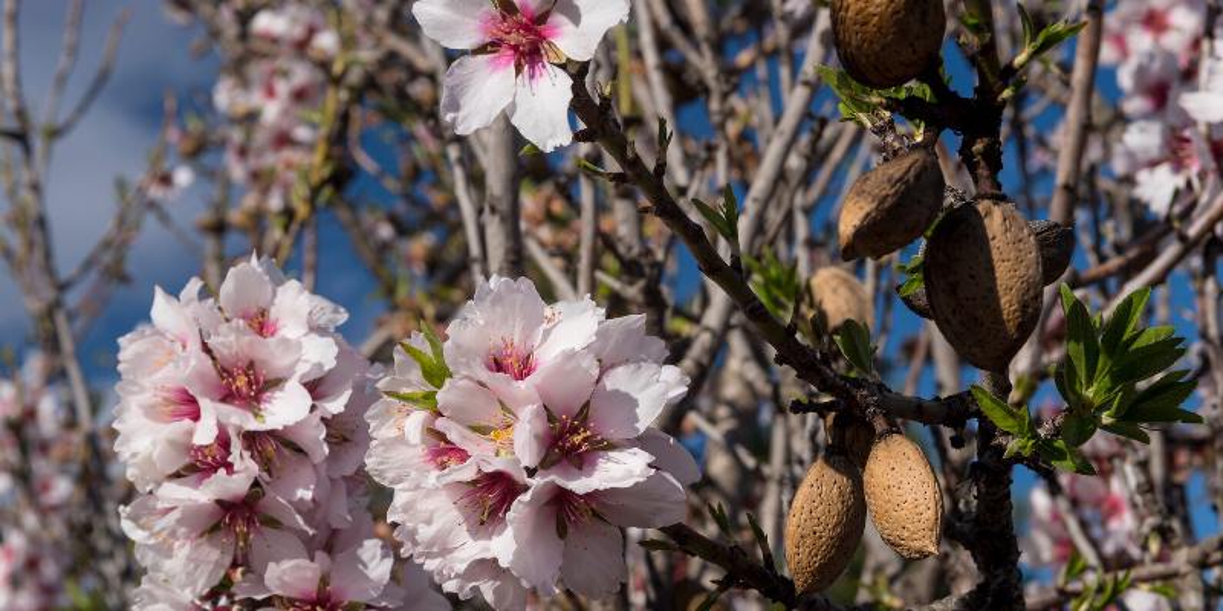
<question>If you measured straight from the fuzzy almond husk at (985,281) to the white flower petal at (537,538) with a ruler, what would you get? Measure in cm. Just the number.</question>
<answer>11.4</answer>
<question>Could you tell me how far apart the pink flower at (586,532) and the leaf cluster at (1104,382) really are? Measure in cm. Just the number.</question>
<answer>11.9</answer>
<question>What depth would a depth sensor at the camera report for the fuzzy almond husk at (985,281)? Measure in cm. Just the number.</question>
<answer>30.0</answer>
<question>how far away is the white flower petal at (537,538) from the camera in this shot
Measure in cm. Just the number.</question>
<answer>33.8</answer>
